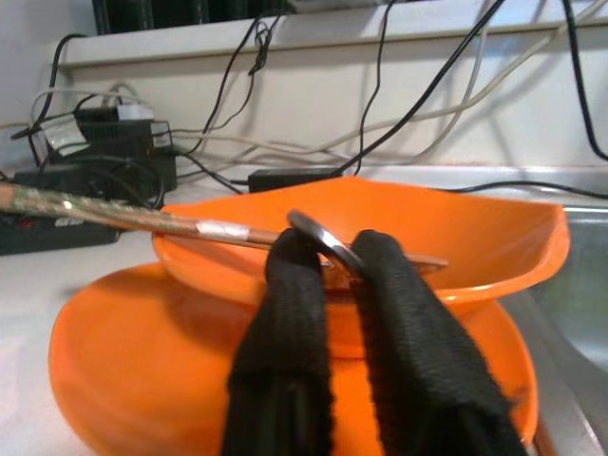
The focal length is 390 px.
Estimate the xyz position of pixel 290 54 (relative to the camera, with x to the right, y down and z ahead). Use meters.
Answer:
(-0.028, -0.242, 0.536)

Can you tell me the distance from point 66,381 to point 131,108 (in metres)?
0.469

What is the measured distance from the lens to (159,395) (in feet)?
0.529

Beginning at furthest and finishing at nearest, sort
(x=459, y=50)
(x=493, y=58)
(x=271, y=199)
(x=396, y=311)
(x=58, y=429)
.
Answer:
1. (x=493, y=58)
2. (x=459, y=50)
3. (x=271, y=199)
4. (x=58, y=429)
5. (x=396, y=311)

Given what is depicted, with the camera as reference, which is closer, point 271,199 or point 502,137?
point 271,199

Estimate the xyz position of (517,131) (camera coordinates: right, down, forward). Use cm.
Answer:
(26.8, -12.3, 49.2)

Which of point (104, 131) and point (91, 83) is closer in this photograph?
point (104, 131)

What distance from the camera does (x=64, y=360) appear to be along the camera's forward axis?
0.567 feet

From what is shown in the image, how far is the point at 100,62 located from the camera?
61.7cm

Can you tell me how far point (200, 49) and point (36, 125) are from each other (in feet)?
0.800

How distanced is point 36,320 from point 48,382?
0.249 ft

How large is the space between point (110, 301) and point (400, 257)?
0.198 metres

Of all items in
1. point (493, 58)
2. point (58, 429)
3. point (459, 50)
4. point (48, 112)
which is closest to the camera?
point (58, 429)

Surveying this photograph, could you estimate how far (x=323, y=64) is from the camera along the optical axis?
52.6cm

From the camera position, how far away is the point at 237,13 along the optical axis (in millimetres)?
575

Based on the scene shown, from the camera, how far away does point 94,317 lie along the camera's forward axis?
206 mm

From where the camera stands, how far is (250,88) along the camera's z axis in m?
0.565

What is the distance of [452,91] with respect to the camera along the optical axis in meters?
0.490

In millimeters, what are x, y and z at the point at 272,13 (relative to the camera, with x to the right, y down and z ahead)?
(-50, -282, 503)

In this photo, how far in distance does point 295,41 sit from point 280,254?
1.618 ft

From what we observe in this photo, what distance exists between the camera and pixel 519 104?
1.580 feet

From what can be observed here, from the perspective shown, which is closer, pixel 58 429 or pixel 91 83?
pixel 58 429

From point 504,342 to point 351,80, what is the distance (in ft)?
1.422
